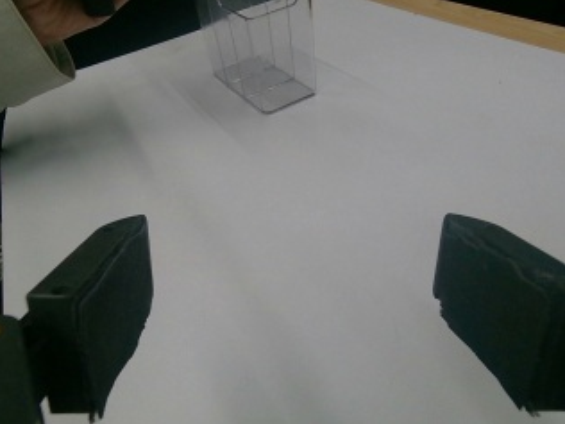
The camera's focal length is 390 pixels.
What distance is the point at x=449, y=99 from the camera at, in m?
0.342 m
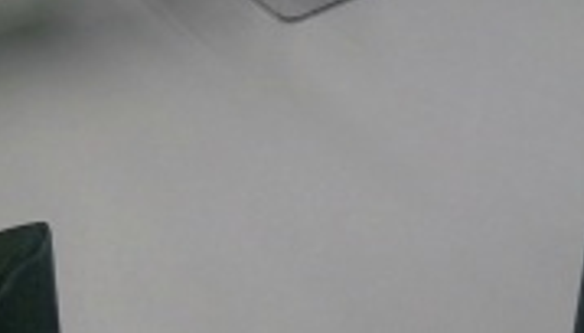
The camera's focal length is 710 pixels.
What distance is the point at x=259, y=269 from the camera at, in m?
0.239 m
